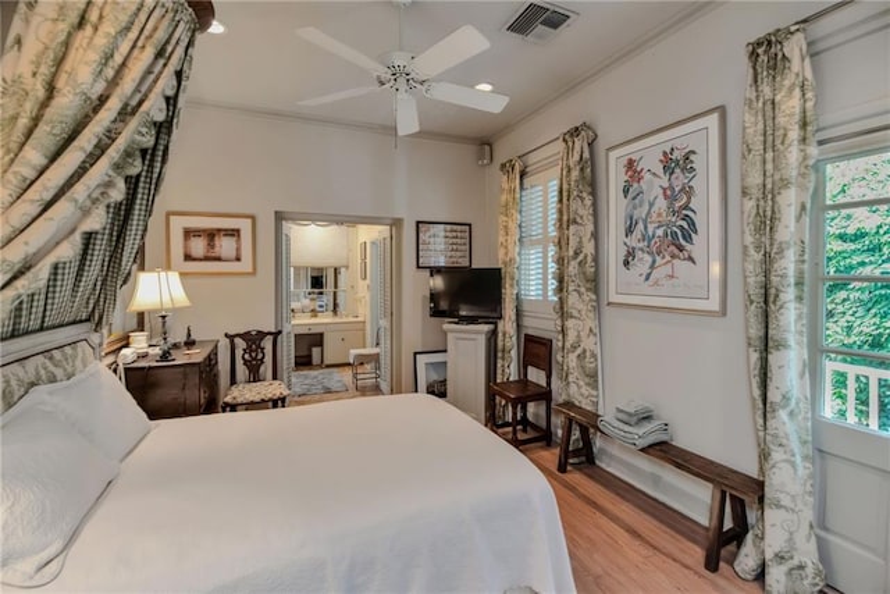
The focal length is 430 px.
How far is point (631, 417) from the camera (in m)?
2.648
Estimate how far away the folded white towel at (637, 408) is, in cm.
268.6
